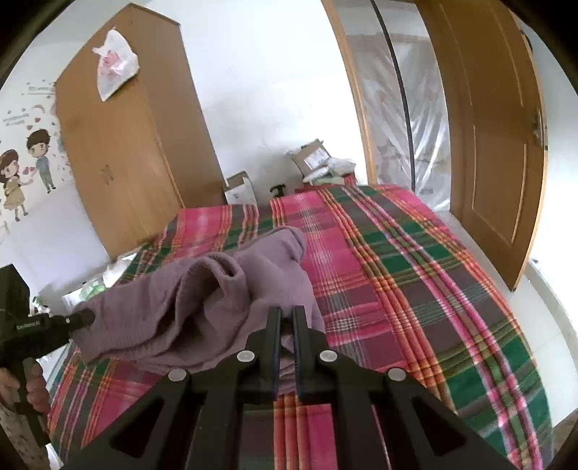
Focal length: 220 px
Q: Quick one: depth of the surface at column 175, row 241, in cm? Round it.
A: Approximately 55 cm.
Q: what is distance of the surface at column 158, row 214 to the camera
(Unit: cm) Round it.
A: The surface at column 158, row 214 sits about 98 cm away.
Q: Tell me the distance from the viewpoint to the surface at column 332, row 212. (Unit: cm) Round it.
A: That's 47 cm.
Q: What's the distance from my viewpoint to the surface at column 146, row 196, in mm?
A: Close to 928 mm.
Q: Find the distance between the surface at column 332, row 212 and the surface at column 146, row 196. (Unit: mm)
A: Somewhere around 950 mm.
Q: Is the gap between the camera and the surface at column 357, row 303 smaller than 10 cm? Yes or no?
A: no
